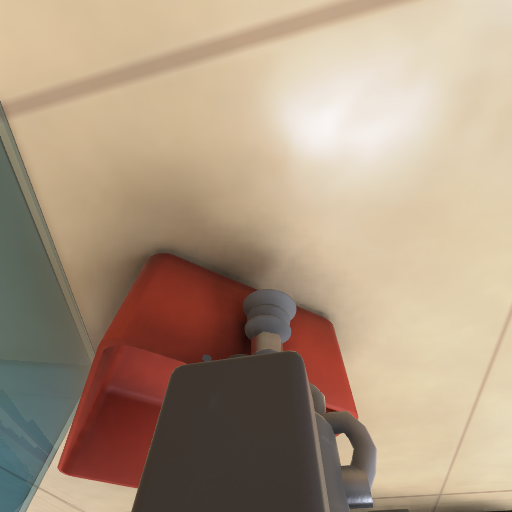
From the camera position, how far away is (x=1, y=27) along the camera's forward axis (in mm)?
99

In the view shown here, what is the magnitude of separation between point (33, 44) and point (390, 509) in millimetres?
585

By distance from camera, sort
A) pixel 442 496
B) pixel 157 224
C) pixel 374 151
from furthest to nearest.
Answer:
pixel 442 496 > pixel 157 224 > pixel 374 151

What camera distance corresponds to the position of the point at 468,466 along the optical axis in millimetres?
307

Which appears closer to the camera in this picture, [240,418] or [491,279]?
[240,418]

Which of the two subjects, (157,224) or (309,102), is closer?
(309,102)

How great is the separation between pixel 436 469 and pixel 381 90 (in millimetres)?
393

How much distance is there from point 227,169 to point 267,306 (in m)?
0.06

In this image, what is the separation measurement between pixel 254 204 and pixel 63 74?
8.9 centimetres

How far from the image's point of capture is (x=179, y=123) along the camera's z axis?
11.6 cm

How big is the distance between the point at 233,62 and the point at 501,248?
15.8cm

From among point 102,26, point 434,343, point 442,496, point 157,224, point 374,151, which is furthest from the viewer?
point 442,496

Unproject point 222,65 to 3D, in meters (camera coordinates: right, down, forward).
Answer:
(-0.012, -0.070, 0.104)

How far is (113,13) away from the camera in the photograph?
0.10 meters

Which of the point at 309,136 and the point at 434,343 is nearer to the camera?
the point at 309,136

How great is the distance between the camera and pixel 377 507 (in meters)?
0.39

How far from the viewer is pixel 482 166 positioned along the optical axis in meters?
0.12

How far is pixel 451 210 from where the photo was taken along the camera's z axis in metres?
0.14

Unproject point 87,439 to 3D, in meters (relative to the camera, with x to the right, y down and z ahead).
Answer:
(-0.115, 0.125, 0.193)

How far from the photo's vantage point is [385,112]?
112 mm

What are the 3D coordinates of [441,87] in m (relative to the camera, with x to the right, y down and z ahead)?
(0.070, -0.064, 0.107)

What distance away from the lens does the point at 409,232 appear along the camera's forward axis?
143mm

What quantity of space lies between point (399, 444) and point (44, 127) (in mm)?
369
